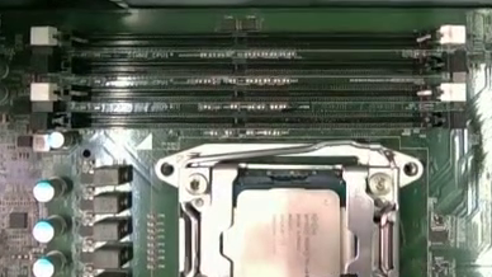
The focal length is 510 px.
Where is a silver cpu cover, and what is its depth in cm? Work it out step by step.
Position in the image: (256, 242)
Opposite edges: (180, 240), (397, 240)
Size in the image = 397 − 180 = 217 px
Physical size ≈ 8.2 cm
Distance from the camera = focal length × physical size / size in the image = 510 × 8.2 / 217 = 19.3 cm
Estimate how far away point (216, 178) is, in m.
0.189
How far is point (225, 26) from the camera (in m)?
0.195
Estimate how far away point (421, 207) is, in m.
0.195
